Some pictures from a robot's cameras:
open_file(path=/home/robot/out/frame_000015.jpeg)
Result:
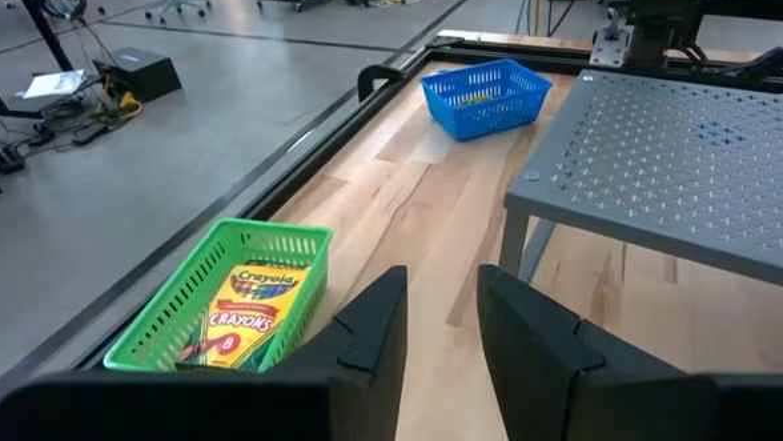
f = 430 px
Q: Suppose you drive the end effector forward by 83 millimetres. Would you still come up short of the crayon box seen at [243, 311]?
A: yes
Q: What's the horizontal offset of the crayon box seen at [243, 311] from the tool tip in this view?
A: Approximately 138 millimetres to the left.
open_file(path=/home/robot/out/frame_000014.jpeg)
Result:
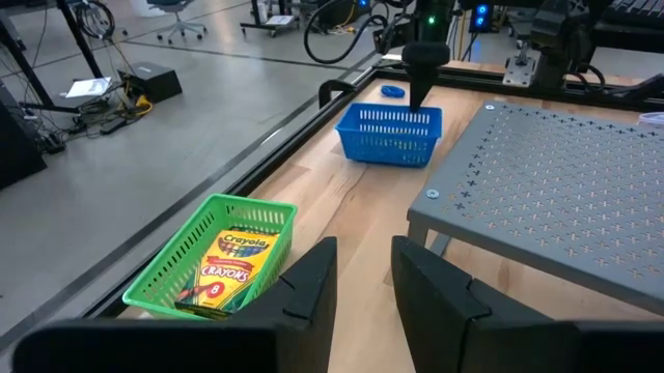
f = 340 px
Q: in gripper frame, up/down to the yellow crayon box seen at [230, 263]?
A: Around 136 millimetres down, I think.
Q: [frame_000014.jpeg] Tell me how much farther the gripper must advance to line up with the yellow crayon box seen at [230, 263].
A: The yellow crayon box seen at [230, 263] is 203 millimetres ahead.
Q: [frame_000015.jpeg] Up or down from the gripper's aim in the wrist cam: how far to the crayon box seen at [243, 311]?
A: Target offset 140 millimetres down.
